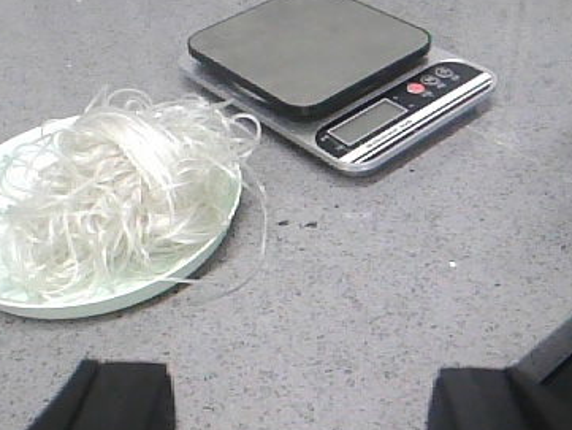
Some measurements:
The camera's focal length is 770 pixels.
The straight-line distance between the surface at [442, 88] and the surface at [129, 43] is 28.1 cm.
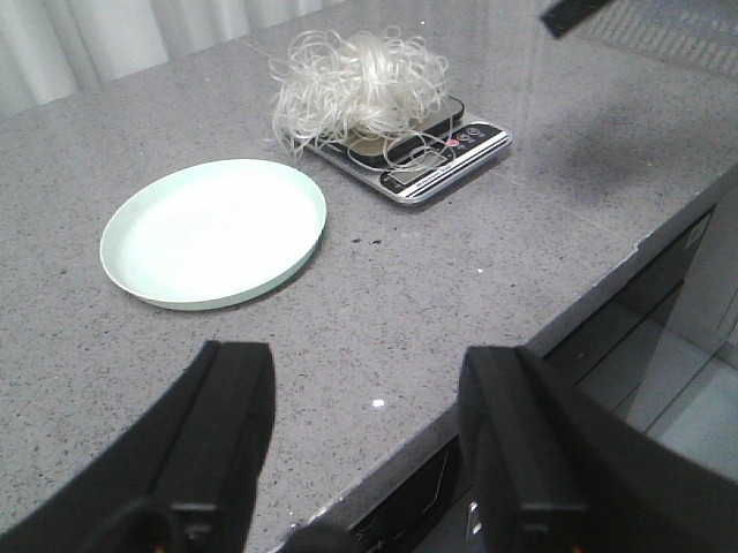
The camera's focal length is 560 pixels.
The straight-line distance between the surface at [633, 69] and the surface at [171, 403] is 70.5 cm.
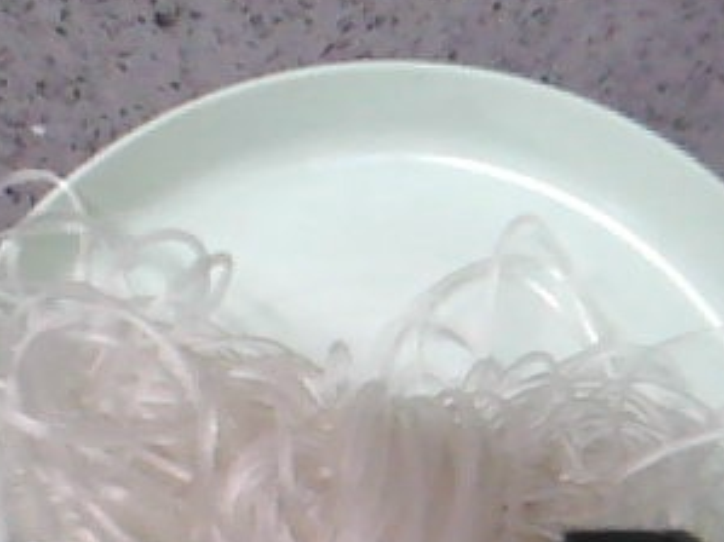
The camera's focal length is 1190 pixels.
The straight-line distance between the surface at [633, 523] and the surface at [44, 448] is 10.7 cm.
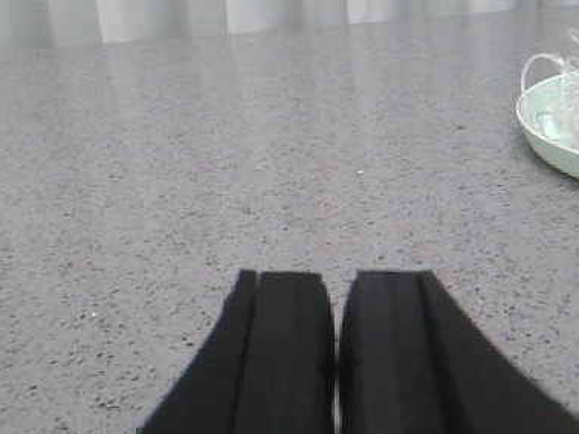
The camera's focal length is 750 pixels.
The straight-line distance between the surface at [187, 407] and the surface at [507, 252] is 26.1 cm.
